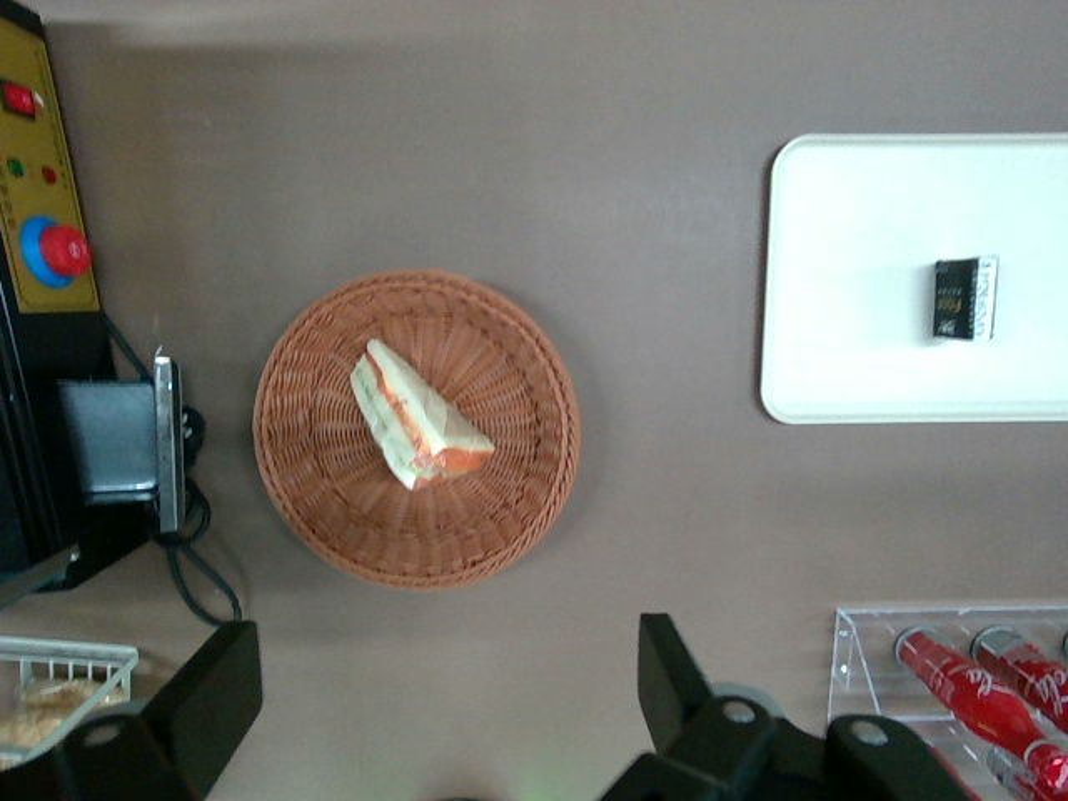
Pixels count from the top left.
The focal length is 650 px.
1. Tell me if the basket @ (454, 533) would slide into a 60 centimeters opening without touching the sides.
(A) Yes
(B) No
(A)
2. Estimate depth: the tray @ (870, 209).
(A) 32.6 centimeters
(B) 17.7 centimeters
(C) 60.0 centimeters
(C)
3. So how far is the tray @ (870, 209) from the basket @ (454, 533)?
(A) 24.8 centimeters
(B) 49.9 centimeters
(B)
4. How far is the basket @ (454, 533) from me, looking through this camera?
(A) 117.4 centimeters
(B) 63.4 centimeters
(B)
